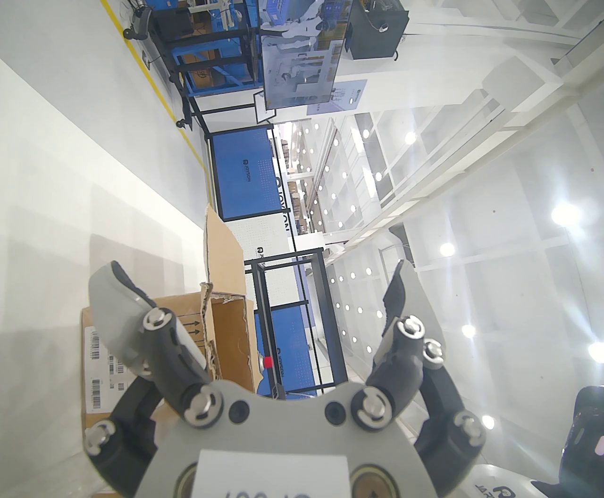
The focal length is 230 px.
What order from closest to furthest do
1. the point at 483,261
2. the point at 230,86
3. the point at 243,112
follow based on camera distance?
the point at 230,86 < the point at 243,112 < the point at 483,261

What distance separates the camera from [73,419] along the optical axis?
0.738 feet

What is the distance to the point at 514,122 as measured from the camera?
4.087 metres

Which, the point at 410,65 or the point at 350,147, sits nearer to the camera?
the point at 410,65

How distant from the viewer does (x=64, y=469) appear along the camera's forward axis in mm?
195

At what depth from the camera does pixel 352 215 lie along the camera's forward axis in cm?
583.6

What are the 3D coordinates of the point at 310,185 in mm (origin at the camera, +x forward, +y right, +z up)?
(5753, 553, 1738)

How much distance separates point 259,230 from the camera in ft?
11.470

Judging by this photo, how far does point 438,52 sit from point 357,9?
1.534m

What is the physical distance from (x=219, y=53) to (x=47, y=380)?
3322 millimetres

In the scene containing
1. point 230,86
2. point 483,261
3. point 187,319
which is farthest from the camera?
point 483,261

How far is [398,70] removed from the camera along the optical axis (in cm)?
314.8

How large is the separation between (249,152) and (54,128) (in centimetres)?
379.1

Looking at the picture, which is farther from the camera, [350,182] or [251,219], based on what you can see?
[350,182]

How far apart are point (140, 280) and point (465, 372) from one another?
20.623 ft

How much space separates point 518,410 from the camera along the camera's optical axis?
381.8cm

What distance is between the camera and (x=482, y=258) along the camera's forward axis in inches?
177.20

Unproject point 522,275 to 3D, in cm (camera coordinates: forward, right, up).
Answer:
(395.7, 438.9, -41.0)

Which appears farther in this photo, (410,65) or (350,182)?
(350,182)

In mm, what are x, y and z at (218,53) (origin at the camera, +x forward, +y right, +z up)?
(2450, -796, 2283)

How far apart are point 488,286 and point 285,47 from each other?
5.437 meters

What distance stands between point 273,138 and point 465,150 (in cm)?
405.3

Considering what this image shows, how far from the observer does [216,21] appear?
87.47 inches
